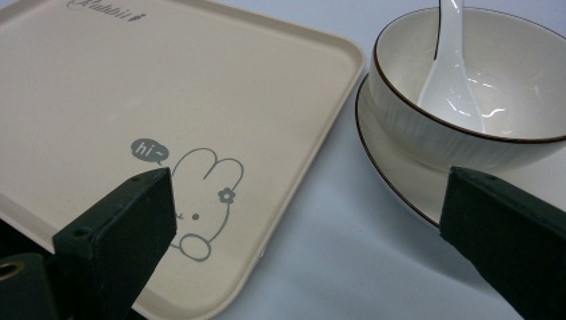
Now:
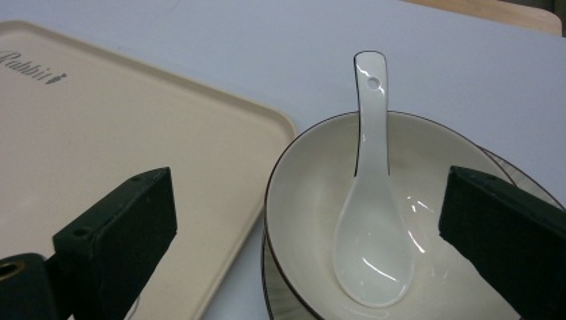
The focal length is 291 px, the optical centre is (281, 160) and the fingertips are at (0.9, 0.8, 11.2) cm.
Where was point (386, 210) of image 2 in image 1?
[460, 84]
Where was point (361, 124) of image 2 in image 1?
[441, 16]
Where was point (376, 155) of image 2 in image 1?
[453, 41]
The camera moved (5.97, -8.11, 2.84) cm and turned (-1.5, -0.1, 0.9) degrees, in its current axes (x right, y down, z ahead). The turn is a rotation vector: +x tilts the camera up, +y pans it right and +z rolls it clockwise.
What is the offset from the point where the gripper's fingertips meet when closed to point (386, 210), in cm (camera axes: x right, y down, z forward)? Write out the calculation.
Match in image 1: (460, 84)
Lens distortion: small
Without the rotation = (460, 84) rotated by (1.5, 0.1, -0.9) degrees = (461, 73)
Parallax in y = 73 - 210 = -137 px
Pixels from centre = 73 - 160 = -87 px
Depth = (focal length * move down - pixels from centre * move ahead) / parallax = (291 * (-8.11) - (-87) * 2.84) / (-137) = (-2360.01 - (-247.08)) / (-137) = -2112.93 / (-137) = 15.4 cm
Right of the camera = (x - centre x) * depth / focal length = (386 - 281) * 15.4 / 291 = 5.6 cm
Down from the camera = (y - centre y) * depth / focal length = (210 - 160) * 15.4 / 291 = 2.6 cm
From the fingertips = (right, down, depth) - fingertips = (5.6, 2.6, 15.4) - (0.9, 0.8, 11.2) = (4.7, 1.8, 4.2) cm
Between the fingers? no
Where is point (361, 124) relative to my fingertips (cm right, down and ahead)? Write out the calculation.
Match in image 1: (441, 16)
Lens distortion: small
Without the rotation = (441, 16) rotated by (1.5, 0.1, -0.9) degrees = (441, 4)
Parallax in y = 4 - 124 = -120 px
Pixels from centre = 4 - 160 = -156 px
Depth = (focal length * move down - pixels from centre * move ahead) / parallax = (291 * (-8.11) - (-156) * 2.84) / (-120) = (-2360.01 - (-443.04)) / (-120) = -1916.97 / (-120) = 16.0 cm
Right of the camera = (x - centre x) * depth / focal length = (361 - 281) * 16.0 / 291 = 4.4 cm
Down from the camera = (y - centre y) * depth / focal length = (124 - 160) * 16.0 / 291 = -2.0 cm
From the fingertips = (right, down, depth) - fingertips = (4.4, -2.0, 16.0) - (0.9, 0.8, 11.2) = (3.5, -2.8, 4.8) cm
Between the fingers? no
